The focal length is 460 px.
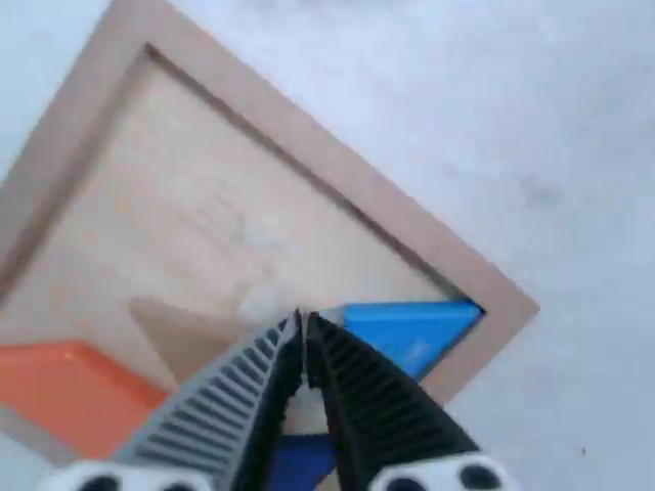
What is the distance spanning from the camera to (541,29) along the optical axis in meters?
0.110

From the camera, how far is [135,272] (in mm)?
127

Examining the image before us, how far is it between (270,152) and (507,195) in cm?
6.1

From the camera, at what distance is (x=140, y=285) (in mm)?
128

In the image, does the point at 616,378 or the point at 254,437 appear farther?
the point at 616,378

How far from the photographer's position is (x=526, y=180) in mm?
118

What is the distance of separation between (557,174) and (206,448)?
10.2 centimetres

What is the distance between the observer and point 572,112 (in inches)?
4.48

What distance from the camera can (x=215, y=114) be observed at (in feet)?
0.378

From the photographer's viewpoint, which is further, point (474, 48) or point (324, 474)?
point (324, 474)

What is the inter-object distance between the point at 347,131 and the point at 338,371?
0.192 feet

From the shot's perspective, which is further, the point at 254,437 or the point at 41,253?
the point at 41,253

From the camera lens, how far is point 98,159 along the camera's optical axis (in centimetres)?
11.9

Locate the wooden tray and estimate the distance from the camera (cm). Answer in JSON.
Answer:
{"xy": [338, 169], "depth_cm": 11.7}

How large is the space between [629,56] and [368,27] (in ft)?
0.206

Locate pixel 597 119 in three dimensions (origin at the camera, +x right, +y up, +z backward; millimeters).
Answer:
(66, 31, -114)

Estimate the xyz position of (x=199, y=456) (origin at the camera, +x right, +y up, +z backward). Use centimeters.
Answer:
(-2.2, -3.6, -8.0)

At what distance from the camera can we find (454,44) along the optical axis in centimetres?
11.1
